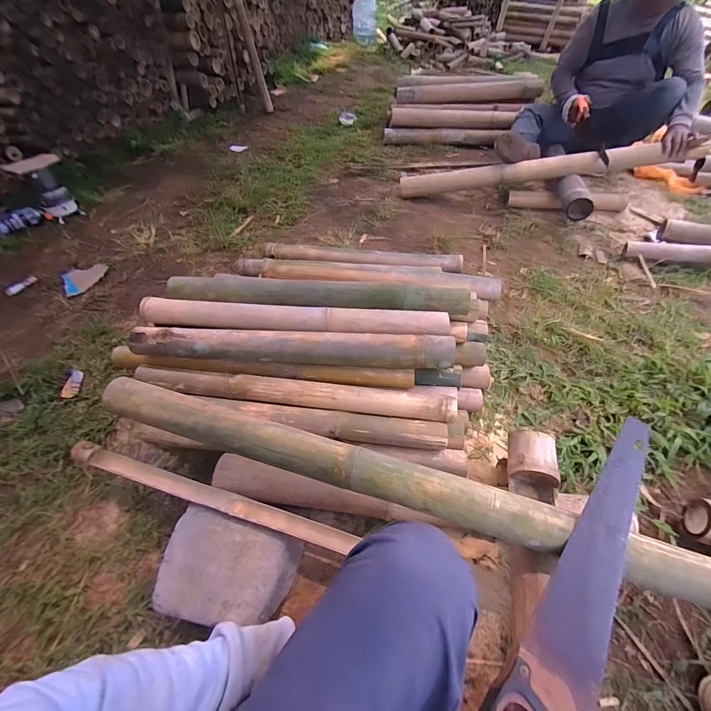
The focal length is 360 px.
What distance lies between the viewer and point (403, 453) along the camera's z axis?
28.19 inches

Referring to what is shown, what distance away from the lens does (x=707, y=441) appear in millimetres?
857

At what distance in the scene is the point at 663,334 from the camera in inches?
43.45

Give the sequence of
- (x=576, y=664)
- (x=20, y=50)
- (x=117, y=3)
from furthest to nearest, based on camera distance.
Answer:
(x=117, y=3)
(x=20, y=50)
(x=576, y=664)

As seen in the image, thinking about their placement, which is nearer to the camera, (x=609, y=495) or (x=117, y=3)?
(x=609, y=495)

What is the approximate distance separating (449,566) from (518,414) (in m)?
0.715

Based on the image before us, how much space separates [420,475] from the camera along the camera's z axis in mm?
573

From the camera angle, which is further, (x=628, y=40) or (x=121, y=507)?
(x=628, y=40)

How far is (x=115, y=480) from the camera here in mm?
835

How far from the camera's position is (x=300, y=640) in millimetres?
328

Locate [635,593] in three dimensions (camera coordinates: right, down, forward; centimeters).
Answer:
(54.6, 46.4, 69.6)

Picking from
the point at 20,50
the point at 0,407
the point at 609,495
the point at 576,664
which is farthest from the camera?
the point at 20,50

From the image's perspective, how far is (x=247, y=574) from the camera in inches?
24.24

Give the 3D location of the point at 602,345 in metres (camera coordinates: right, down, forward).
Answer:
(0.752, -0.031, 1.088)

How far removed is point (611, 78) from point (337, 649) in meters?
2.248

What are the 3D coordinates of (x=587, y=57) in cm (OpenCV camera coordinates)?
(100.4, -129.1, 154.7)

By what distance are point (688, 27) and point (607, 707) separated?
7.030ft

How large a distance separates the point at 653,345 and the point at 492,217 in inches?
31.79

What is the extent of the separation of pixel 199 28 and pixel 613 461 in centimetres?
241.1

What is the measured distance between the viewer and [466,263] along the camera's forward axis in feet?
4.335

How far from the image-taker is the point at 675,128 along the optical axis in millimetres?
1391

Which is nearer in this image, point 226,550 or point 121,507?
point 226,550

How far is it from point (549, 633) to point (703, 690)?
1.111ft
